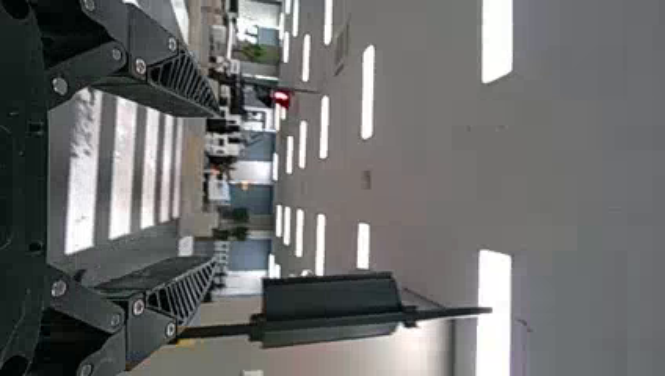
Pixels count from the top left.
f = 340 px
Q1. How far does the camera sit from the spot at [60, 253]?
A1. 201.8cm

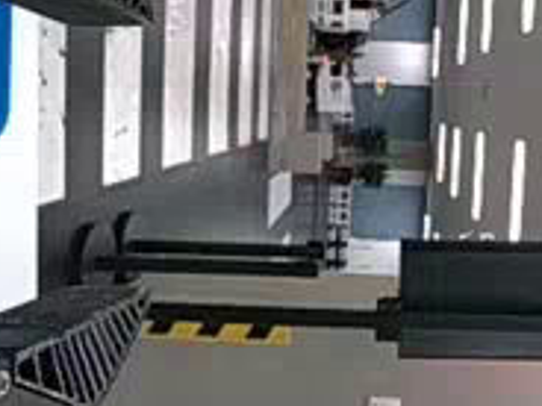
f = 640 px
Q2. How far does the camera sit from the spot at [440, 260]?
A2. 170.0cm

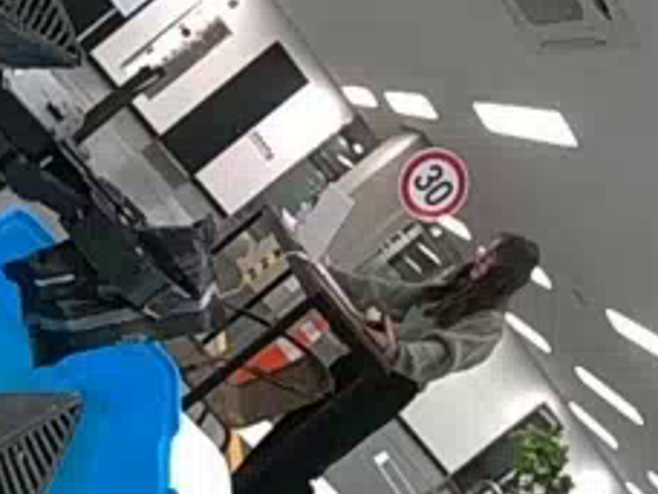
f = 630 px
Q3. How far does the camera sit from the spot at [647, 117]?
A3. 310.4cm

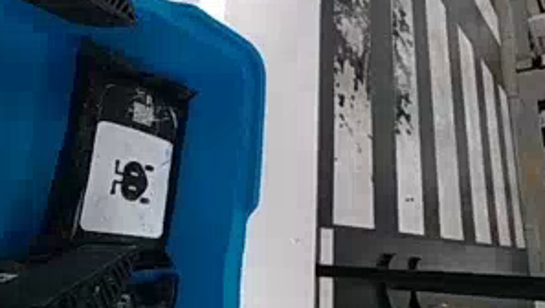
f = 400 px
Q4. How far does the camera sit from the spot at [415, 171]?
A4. 265.4cm

